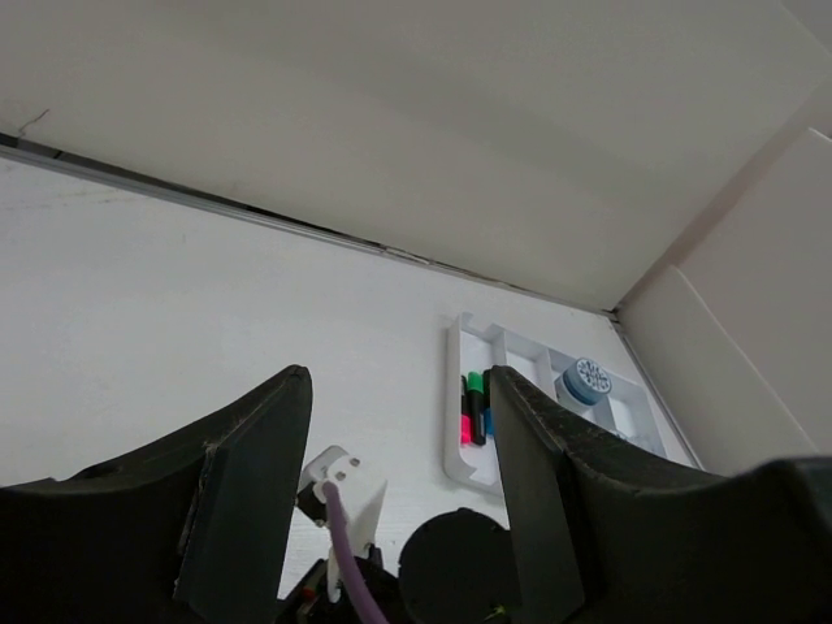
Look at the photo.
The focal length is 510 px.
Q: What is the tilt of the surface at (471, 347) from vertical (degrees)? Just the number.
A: 88
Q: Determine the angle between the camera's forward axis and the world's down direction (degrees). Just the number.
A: 53
